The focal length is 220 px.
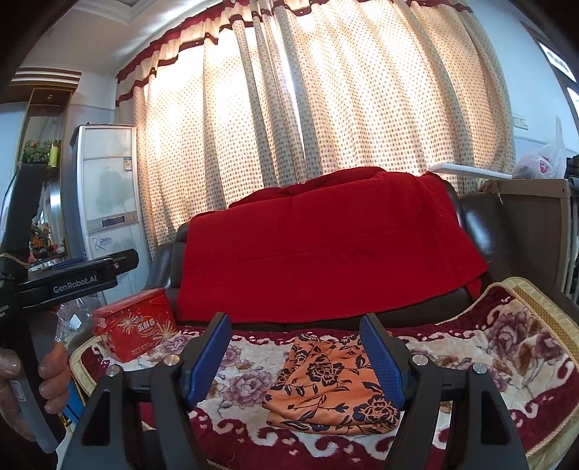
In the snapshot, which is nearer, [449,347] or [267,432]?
[267,432]

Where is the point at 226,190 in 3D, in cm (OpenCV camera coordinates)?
(-37.1, -35.9, 118.7)

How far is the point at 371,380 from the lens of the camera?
338 mm

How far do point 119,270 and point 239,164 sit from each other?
1136mm

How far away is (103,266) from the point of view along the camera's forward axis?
4.61 inches

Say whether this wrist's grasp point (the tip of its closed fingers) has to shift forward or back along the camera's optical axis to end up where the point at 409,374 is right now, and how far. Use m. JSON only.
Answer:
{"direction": "back", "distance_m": 0.057}

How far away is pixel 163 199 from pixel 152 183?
6.40 inches

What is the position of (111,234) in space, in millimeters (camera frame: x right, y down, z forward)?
(-1176, -131, 1092)

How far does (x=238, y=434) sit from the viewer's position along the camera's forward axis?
30.6 cm

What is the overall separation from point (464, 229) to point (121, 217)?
73.31 inches

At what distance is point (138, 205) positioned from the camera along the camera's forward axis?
4.192 feet

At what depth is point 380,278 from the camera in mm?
685

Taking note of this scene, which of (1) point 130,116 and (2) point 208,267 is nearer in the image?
(2) point 208,267

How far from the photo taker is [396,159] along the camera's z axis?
0.923m

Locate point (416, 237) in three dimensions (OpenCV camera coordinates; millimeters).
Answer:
(420, -57, 670)

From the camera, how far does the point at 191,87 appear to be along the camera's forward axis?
1052 millimetres

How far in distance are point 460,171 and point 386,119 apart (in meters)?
0.443

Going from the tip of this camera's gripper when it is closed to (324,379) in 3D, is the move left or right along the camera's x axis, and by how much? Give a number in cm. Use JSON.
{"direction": "right", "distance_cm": 6.0}

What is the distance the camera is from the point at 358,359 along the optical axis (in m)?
0.400

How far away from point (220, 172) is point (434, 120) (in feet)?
3.888

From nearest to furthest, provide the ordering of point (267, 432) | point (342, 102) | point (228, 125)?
point (267, 432), point (342, 102), point (228, 125)

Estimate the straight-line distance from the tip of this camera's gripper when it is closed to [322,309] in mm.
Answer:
622

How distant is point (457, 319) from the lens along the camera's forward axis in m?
0.515

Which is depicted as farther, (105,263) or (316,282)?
(316,282)

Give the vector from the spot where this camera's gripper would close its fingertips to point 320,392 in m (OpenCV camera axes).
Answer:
(0.049, 0.212, 0.212)

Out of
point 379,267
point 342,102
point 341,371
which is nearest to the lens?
point 341,371

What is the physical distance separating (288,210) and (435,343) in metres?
0.739
